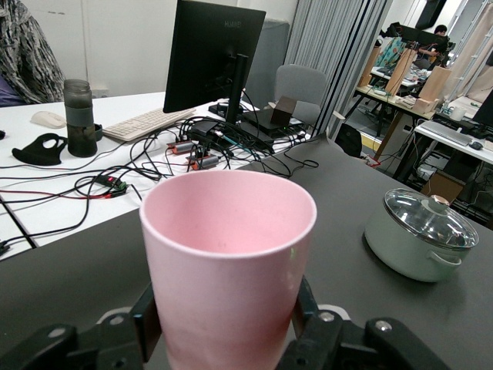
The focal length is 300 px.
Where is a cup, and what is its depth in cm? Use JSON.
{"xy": [226, 233], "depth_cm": 16.3}
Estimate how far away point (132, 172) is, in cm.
87.3
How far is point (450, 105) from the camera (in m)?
2.331
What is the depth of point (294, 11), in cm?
237.7
